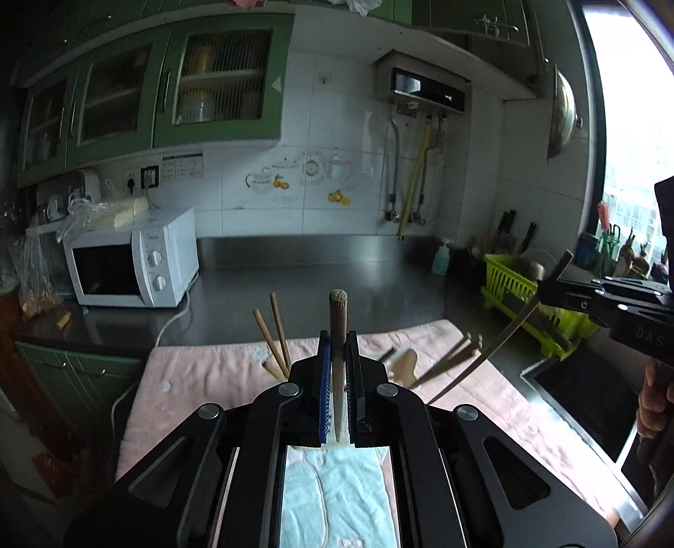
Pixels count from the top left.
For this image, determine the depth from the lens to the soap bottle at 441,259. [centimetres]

107.8

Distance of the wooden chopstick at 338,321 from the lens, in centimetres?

10.8

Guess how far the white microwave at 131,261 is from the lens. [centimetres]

55.8

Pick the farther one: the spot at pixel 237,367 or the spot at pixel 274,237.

spot at pixel 274,237

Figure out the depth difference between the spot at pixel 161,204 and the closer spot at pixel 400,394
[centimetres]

75.2

